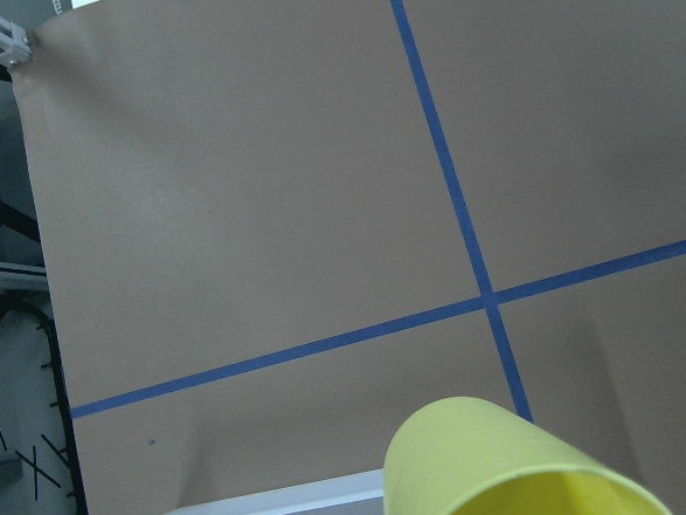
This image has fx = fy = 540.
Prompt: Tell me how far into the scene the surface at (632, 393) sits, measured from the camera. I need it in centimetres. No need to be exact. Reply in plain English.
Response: In camera coordinates, the surface at (632, 393) has a depth of 39 cm.

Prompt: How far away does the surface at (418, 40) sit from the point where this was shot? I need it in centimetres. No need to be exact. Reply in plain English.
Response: Along the camera's viewing axis, the surface at (418, 40) is 47 cm out.

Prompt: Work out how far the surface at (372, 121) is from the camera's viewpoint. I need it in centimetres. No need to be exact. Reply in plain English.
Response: The z-distance from the camera to the surface at (372, 121) is 47 cm.

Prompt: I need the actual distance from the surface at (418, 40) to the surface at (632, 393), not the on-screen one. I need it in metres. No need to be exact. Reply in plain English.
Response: distance from the surface at (418, 40) to the surface at (632, 393) is roughly 0.33 m

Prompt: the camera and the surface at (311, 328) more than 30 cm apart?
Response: Yes.

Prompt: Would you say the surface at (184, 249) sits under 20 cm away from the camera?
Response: No.

